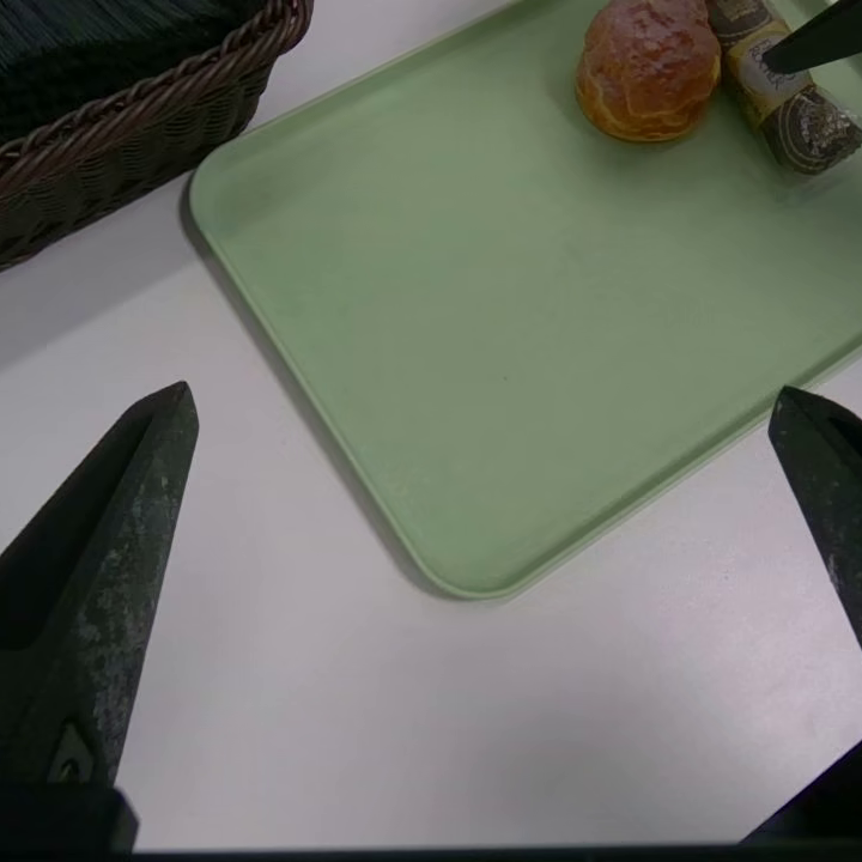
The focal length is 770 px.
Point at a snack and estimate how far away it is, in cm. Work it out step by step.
Pixel: (650, 64)
Edge pixels: (578, 71), (720, 71)
Size in pixels = 720 - 578 = 142 px
Actual size ≈ 7.0 cm
Distance from the camera = focal length * actual size / size in pixels = 770 * 7.0 / 142 = 38.0 cm
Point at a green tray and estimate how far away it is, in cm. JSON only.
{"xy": [544, 295], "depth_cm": 39.5}
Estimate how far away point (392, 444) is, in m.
0.370
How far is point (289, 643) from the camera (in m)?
0.345
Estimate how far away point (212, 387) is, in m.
0.377
